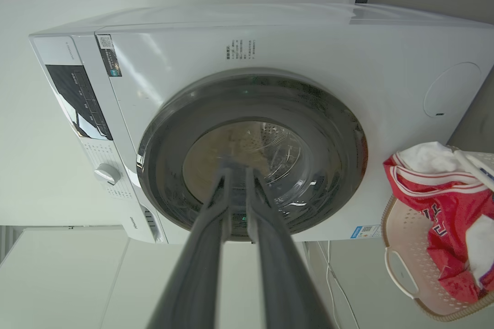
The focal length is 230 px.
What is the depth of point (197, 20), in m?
0.364
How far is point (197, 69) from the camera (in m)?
0.377
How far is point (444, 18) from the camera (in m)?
0.365
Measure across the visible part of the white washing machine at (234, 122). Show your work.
Actual size ~ 81.2 cm
Edge pixels: (72, 126), (460, 118)
Size in pixels = sqrt((460 - 72)**2 + (126 - 118)**2) = 388 px
